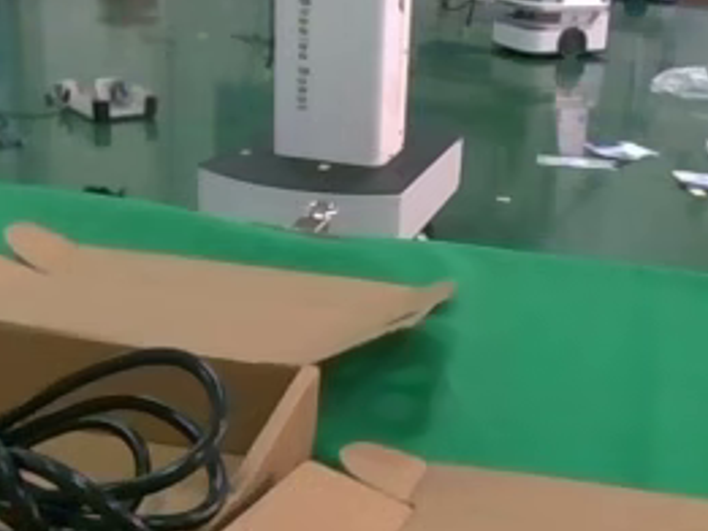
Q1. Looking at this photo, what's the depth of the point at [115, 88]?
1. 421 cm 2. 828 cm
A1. 1

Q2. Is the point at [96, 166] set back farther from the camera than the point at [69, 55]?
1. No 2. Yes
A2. 1

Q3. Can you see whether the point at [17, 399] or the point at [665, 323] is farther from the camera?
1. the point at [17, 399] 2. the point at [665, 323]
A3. 2

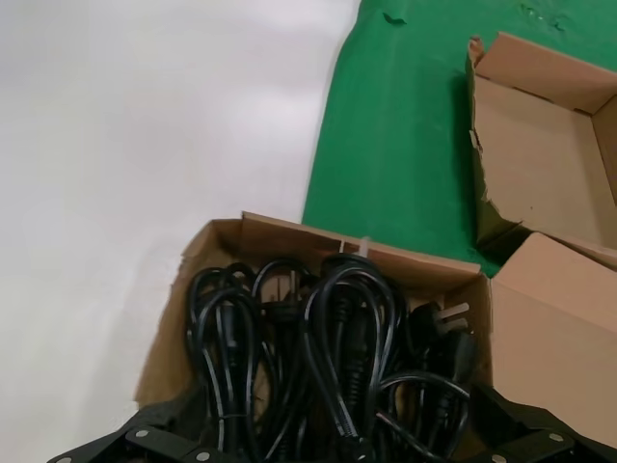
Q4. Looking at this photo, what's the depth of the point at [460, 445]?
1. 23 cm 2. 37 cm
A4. 1

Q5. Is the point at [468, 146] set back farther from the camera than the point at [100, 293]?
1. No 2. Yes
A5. 2

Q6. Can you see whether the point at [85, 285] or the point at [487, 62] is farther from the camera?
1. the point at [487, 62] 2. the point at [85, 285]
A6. 1

